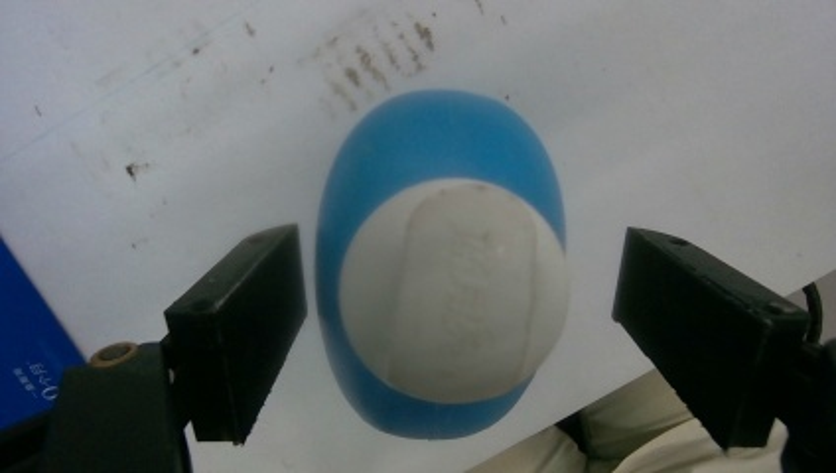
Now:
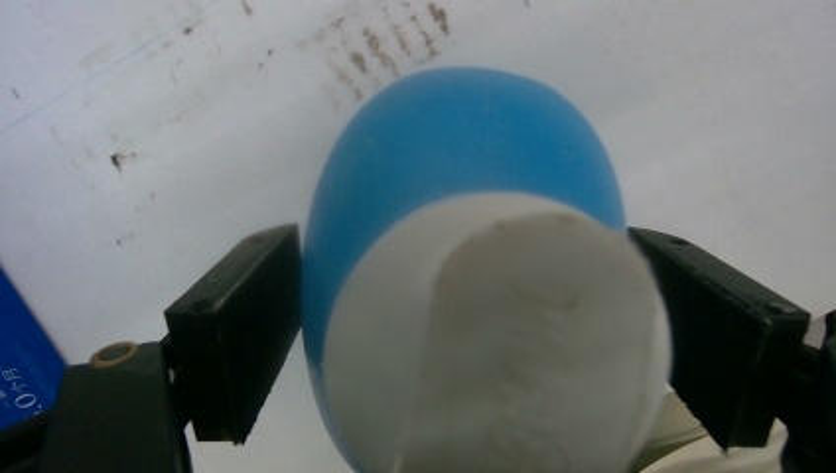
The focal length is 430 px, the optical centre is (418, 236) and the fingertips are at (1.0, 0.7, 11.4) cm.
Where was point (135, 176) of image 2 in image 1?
[148, 184]
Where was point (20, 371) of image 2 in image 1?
[45, 366]
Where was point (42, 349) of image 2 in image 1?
[63, 347]
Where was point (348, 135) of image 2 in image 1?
[349, 143]
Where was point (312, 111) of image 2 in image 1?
[310, 122]
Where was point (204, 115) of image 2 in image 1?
[211, 127]
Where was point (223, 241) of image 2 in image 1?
[228, 243]
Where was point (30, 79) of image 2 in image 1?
[51, 98]
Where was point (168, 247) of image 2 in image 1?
[179, 249]
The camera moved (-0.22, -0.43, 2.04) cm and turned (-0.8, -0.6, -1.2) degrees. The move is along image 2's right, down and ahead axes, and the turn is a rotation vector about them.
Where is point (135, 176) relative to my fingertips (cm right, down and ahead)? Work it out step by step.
In image 1: (148, 184)
Lens distortion: small
Corrected for the turn = (148, 184) rotated by (0.8, 0.6, 1.2) degrees = (155, 173)
Disparity in x = 155 - 135 = 20 px
Pixels from centre = 155 - 418 = -263 px
Depth = (focal length * move right - pixels from centre * move ahead) / disparity = (430 * (-0.22) - (-263) * 2.04) / 20 = (-94.6 - (-536.52)) / 20 = 441.92 / 20 = 22.1 cm
Right of the camera: about -14.7 cm
Down from the camera: about -3.2 cm
Offset = (right, down, depth) - fingertips = (-14.7, -3.2, 22.1) - (1.0, 0.7, 11.4) = (-15.7, -3.9, 10.7) cm
Between the fingers? no
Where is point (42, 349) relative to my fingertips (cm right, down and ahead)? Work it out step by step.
In image 1: (63, 347)
Lens distortion: small
Corrected for the turn = (63, 347) rotated by (0.8, 0.6, 1.2) degrees = (70, 332)
Disparity in x = 70 - 42 = 28 px
Pixels from centre = 70 - 418 = -348 px
Depth = (focal length * move right - pixels from centre * move ahead) / disparity = (430 * (-0.22) - (-348) * 2.04) / 28 = (-94.6 - (-709.92)) / 28 = 615.32 / 28 = 22.0 cm
Right of the camera: about -19.5 cm
Down from the camera: about 5.9 cm
Offset = (right, down, depth) - fingertips = (-19.5, 5.9, 22.0) - (1.0, 0.7, 11.4) = (-20.5, 5.2, 10.6) cm
Between the fingers? no
